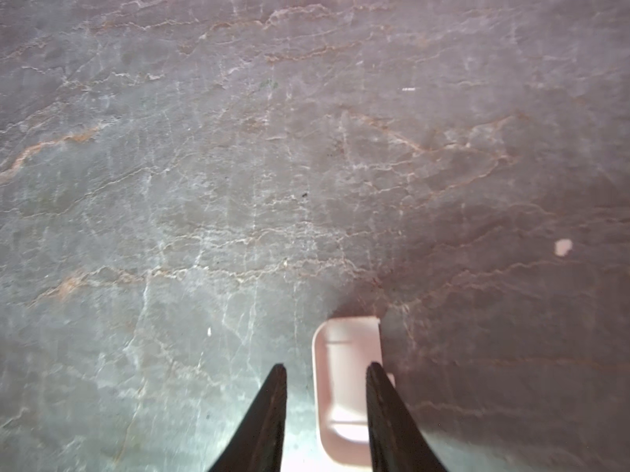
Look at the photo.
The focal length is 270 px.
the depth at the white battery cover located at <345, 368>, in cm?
12.3 centimetres.

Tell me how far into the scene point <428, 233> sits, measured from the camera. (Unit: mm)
124 millimetres.

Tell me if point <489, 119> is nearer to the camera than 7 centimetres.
Nope.

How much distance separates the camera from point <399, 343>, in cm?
12.1 centimetres.

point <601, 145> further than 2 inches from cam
Yep.

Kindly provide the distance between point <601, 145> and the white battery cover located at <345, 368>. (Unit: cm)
14.5 centimetres.

